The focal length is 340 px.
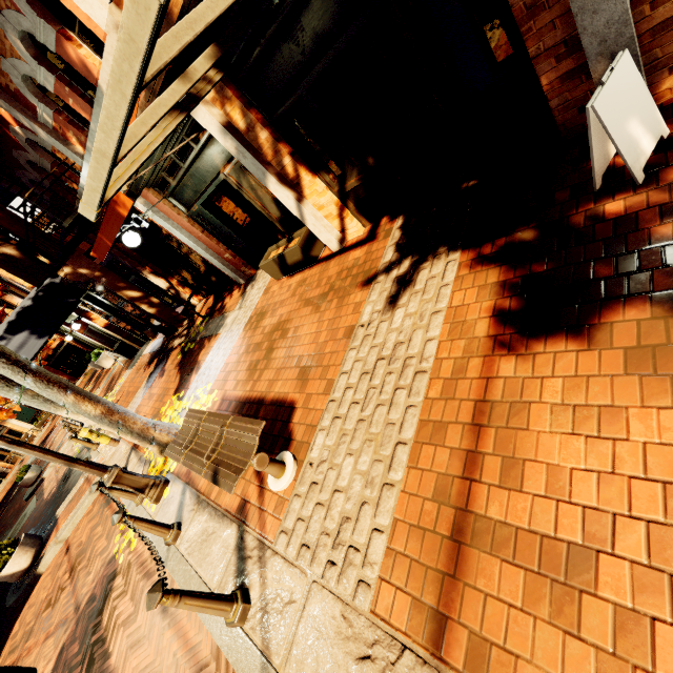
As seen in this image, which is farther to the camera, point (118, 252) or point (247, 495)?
point (118, 252)

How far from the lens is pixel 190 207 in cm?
780

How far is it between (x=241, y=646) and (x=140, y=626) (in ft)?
8.00

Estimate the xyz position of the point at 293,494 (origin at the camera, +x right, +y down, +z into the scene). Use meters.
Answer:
(-0.43, 1.60, 3.40)

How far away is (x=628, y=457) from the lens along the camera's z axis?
1811 millimetres

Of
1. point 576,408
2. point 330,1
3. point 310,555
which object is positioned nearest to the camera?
point 576,408

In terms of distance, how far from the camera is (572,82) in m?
3.09

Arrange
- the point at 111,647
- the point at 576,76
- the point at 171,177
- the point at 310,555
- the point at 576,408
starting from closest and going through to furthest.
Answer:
the point at 576,408
the point at 310,555
the point at 576,76
the point at 111,647
the point at 171,177

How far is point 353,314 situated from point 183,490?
3.72 meters

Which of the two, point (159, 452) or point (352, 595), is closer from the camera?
point (352, 595)

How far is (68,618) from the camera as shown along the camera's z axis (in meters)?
5.82

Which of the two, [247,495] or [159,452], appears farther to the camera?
[159,452]

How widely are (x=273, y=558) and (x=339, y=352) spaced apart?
2.26 meters

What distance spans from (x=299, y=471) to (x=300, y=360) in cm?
169

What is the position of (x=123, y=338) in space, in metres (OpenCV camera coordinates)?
(-9.78, 0.07, 15.46)

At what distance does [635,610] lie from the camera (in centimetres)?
152

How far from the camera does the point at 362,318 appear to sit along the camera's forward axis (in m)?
4.28

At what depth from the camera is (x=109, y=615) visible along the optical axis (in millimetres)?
4922

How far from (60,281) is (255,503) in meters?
12.1

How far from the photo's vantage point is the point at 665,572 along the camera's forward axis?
152 cm

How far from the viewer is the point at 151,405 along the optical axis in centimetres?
916

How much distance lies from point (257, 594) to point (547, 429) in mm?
2837

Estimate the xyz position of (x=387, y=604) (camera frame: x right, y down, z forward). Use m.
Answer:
(0.34, 1.79, 2.25)
